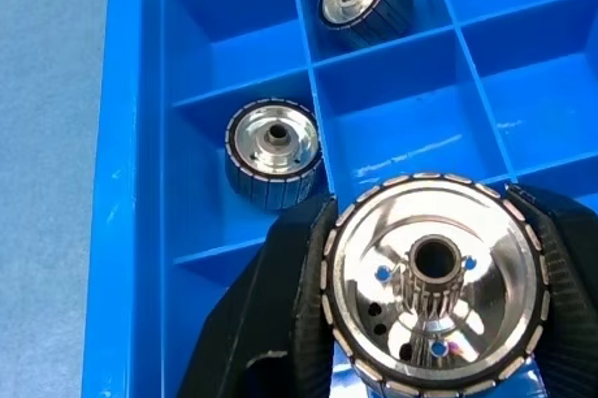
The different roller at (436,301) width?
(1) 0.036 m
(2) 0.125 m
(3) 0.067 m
(1) 0.036 m
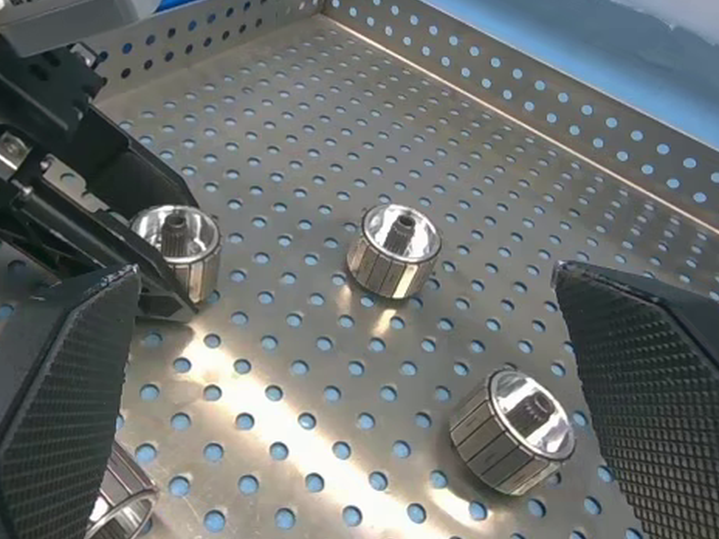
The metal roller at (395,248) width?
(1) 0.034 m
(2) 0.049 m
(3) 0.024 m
(1) 0.034 m
